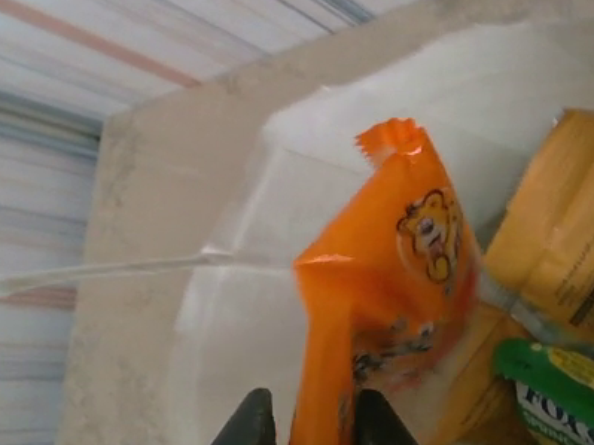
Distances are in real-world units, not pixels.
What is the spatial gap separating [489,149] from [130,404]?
0.607 m

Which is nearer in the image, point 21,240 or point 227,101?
point 227,101

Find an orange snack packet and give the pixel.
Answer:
[383,299]

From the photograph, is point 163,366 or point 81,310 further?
point 81,310

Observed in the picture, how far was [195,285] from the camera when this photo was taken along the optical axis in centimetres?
62.7

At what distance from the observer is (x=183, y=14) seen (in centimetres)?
53.8

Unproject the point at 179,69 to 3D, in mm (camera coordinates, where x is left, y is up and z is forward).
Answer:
(133, 173, 665)

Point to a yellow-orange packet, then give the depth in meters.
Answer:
(590, 232), 0.180 meters

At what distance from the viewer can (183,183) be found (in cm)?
68.3

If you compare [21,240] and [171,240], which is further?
[21,240]

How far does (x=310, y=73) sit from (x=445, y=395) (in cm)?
39.7

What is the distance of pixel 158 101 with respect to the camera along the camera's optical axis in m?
0.765

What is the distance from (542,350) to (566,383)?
0.053 feet

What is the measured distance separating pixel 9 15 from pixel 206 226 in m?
0.287

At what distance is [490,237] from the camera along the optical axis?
210 mm

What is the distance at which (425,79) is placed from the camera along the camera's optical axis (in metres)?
0.149

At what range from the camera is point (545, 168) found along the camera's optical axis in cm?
17.5

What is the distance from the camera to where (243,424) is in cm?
8.1

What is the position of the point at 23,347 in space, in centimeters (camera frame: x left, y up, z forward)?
(39.7, -18.1, 85.6)
